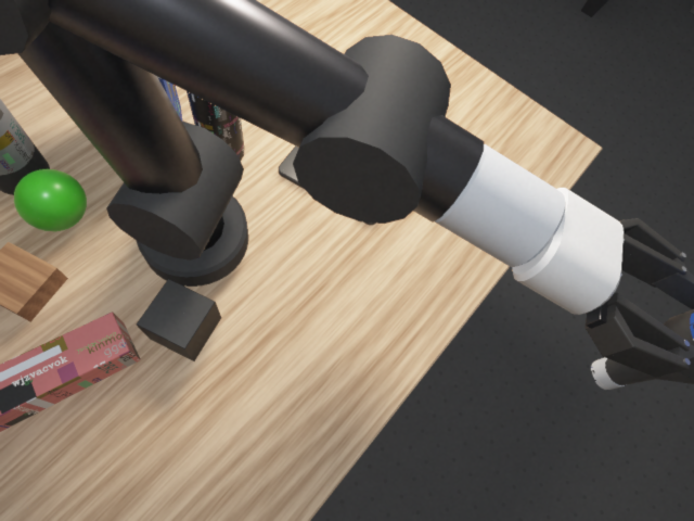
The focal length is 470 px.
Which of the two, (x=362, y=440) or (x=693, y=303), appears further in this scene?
(x=362, y=440)

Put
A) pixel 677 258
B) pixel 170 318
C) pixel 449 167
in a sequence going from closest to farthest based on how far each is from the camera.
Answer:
pixel 449 167
pixel 677 258
pixel 170 318

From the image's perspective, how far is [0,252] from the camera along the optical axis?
0.480 m

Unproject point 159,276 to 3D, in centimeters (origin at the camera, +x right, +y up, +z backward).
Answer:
(-20.5, -1.7, -51.3)

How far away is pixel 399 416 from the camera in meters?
1.158

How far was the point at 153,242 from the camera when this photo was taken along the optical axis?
0.452 metres

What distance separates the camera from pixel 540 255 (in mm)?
331

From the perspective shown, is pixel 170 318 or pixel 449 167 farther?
pixel 170 318

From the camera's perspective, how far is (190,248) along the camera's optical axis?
43.3 centimetres

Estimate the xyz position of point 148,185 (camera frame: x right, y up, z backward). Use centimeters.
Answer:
(-16.5, 6.3, -38.9)

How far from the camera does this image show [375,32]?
0.727 metres

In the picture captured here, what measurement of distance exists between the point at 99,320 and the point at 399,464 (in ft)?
2.835

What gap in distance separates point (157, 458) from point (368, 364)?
22.5cm

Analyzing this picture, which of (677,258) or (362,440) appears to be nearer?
(677,258)

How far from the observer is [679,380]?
1.286ft

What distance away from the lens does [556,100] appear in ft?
5.547

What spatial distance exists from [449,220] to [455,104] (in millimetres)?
409

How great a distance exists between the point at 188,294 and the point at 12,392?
0.170 metres

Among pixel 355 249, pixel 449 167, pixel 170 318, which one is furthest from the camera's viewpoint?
pixel 355 249

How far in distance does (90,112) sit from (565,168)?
1.933ft

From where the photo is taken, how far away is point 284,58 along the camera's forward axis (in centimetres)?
27.9

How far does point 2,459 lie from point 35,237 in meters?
0.230

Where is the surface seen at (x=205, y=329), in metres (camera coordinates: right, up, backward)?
(-0.142, -0.069, -0.471)
